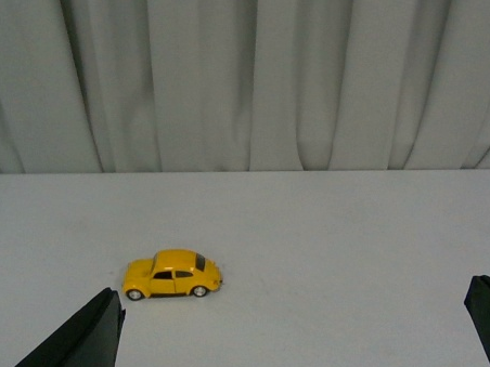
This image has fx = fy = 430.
**Right or left: which way to slide the gripper toward the toy at <179, 271>?**
left

**Approach-axis distance from fingertips to the toy at <179, 271>, please. (Unit: inches) Number only.**
10.3

